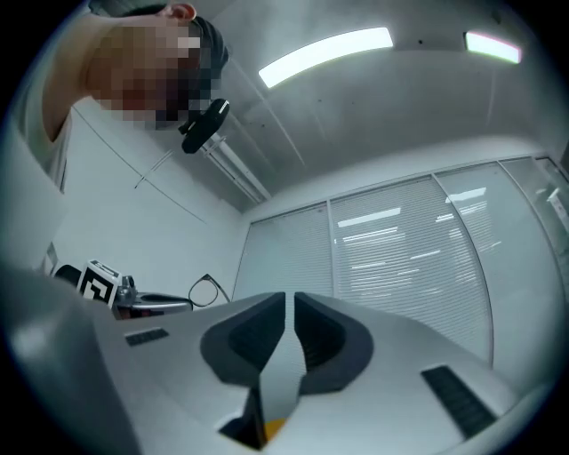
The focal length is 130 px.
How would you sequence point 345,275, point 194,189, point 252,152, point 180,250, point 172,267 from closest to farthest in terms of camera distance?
point 345,275, point 172,267, point 180,250, point 194,189, point 252,152

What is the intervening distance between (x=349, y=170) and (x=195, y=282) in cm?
214.0

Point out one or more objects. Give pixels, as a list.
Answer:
- glasses (205,289)

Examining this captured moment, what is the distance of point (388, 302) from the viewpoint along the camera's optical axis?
66.1 cm

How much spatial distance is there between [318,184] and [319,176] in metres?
0.149

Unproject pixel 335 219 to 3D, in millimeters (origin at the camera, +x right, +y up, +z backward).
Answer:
(447, 68, -1188)

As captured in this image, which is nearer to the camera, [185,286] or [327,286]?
[327,286]

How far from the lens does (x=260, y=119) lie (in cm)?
175.1

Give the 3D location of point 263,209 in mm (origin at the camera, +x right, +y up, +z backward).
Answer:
(-328, 255, -1865)

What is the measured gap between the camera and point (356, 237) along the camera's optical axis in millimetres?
1003

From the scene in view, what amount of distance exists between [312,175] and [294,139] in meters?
0.799

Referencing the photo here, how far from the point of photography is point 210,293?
4.382 ft

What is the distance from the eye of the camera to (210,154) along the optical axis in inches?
53.37

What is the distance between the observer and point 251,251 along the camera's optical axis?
5.066ft

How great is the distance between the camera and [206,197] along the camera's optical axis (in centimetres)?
164.1

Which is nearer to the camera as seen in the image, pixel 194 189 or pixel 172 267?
pixel 172 267

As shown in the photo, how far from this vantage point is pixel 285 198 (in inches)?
68.15

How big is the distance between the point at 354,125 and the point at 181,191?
2467 mm
